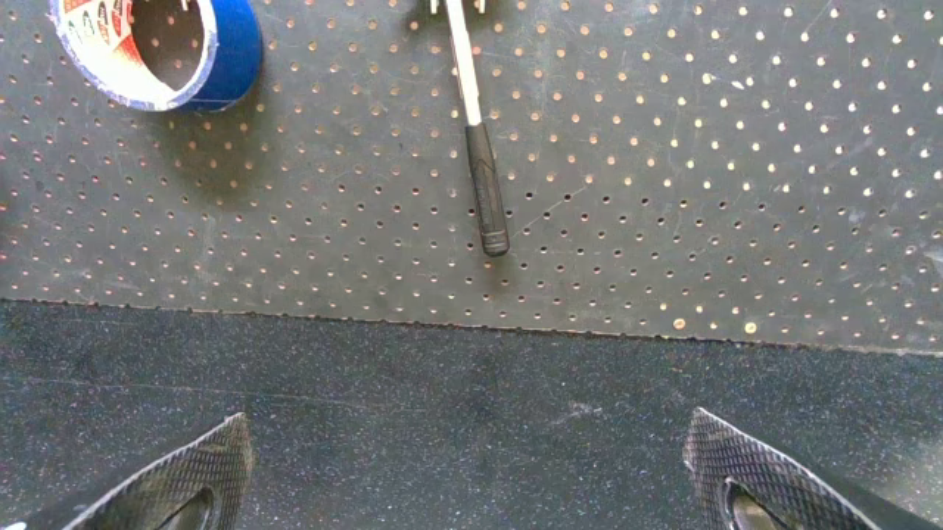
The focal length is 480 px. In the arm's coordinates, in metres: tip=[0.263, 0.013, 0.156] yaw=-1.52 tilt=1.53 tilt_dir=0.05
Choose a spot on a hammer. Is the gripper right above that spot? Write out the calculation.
Hammer: at (495, 242)
Spot straight below the gripper: below the picture
Gap right in the picture ≈ 0.015 m
Gap up in the picture ≈ 0.221 m
Picture right, in the arm's axes = (cos(yaw), sin(yaw)) = (cos(-1.52), sin(-1.52)) = (0.051, -0.999)
Picture up, in the arm's axes = (-sin(yaw), cos(yaw)) = (0.999, 0.051)
Move = gap right × picture right + gap up × picture up = 0.015 × (0.051, -0.999) + 0.221 × (0.999, 0.051) = (0.222, -0.004) m
Goal = tip + move = (0.263, 0.013) + (0.222, -0.004) = (0.485, 0.009) m
Distance to move = √(0.222² + (-0.004)²) = 0.222 m
Lined up (within 0.02 m)? 0.222 ≥ 0.02, so no
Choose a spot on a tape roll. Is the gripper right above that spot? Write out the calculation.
Tape roll: at (128, 74)
Spot straight below the gripper: below the picture
Gap right in the picture ≈ -0.213 m
Gap up in the picture ≈ 0.237 m
Picture right, in the arm's axes = (cos(yaw), sin(yaw)) = (cos(-1.52), sin(-1.52)) = (0.051, -0.999)
Picture up, in the arm's axes = (-sin(yaw), cos(yaw)) = (0.999, 0.051)
Move = gap right × picture right + gap up × picture up = -0.213 × (0.051, -0.999) + 0.237 × (0.999, 0.051) = (0.226, 0.225) m
Goal = tip + move = (0.263, 0.013) + (0.226, 0.225) = (0.489, 0.238) m
Distance to move = √(0.226² + 0.225²) = 0.319 m
Lined up (within 0.02 m)? 0.319 ≥ 0.02, so no
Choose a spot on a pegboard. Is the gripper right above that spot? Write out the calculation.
Pegboard: at (715, 127)
Spot straight below the gripper: below the picture
Gap right in the picture ≈ 0.150 m
Gap up in the picture ≈ 0.238 m
Picture right, in the arm's axes = (cos(yaw), sin(yaw)) = (cos(-1.52), sin(-1.52)) = (0.051, -0.999)
Picture up, in the arm's axes = (-sin(yaw), cos(yaw)) = (0.999, 0.051)
Move = gap right × picture right + gap up × picture up = 0.150 × (0.051, -0.999) + 0.238 × (0.999, 0.051) = (0.245, -0.138) m
Goal = tip + move = (0.263, 0.013) + (0.245, -0.138) = (0.508, -0.125) m
Distance to move = √(0.245² + (-0.138)²) = 0.281 m
Lined up (within 0.02 m)? 0.281 ≥ 0.02, so no
